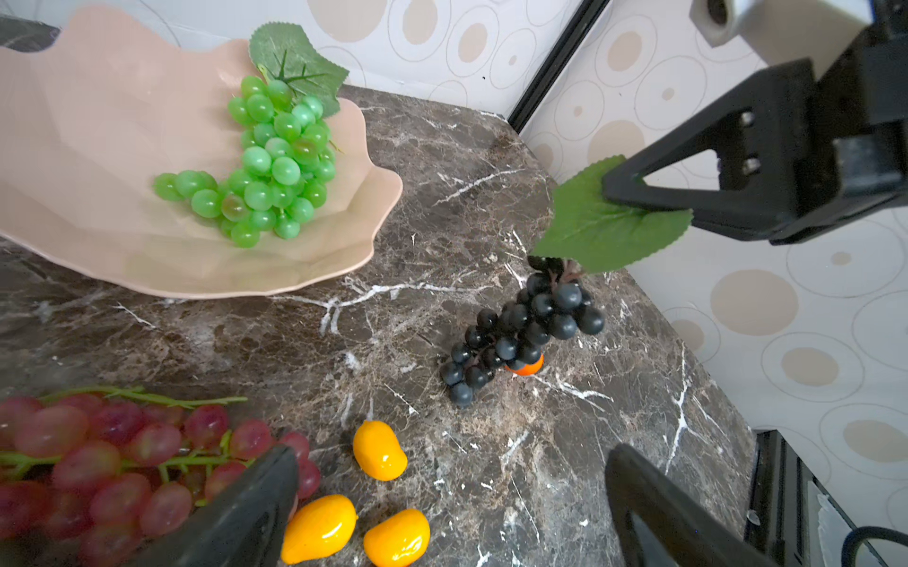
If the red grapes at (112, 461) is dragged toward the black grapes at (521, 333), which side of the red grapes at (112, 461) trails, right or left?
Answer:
left
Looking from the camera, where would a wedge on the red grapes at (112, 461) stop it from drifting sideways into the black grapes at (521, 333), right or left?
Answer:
right
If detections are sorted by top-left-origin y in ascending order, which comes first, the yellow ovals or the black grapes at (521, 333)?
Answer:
the black grapes
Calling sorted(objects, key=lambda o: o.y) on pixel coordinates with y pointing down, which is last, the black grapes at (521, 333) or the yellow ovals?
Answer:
the yellow ovals
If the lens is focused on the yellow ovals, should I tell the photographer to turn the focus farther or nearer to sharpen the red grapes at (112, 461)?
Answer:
nearer
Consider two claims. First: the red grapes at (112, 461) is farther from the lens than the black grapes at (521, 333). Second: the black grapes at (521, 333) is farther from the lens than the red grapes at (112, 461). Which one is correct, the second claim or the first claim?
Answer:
the second claim
